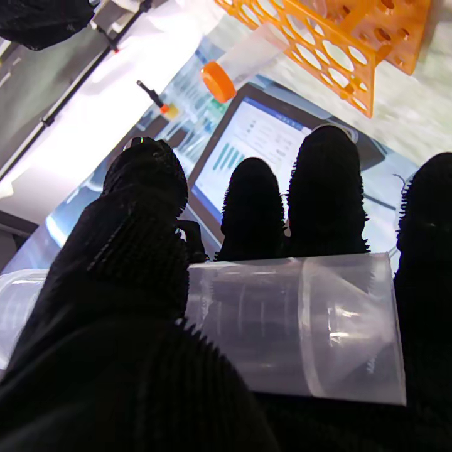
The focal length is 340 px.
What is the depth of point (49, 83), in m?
1.486
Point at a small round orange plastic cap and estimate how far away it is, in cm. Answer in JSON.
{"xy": [217, 80], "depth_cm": 27.7}
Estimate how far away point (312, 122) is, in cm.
77.5
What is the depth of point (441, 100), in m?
0.288
